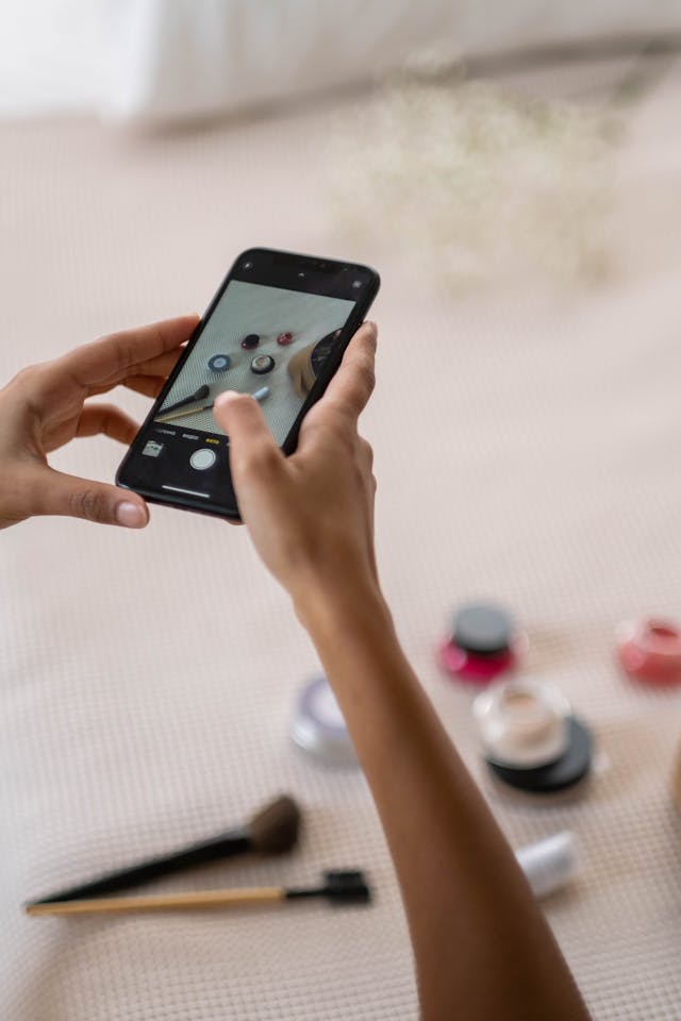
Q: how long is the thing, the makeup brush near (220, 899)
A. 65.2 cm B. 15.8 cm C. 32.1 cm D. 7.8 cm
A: B
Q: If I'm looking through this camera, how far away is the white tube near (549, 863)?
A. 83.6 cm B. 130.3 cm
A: A
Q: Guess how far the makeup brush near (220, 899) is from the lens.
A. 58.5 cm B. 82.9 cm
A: B
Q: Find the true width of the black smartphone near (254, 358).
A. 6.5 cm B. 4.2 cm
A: A
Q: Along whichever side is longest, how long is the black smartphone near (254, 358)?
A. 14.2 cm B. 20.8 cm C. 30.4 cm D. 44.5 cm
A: A
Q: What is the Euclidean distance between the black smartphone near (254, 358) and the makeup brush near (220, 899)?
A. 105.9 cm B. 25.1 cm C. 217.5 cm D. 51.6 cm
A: B
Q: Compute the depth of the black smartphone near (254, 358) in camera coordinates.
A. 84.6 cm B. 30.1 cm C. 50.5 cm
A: A
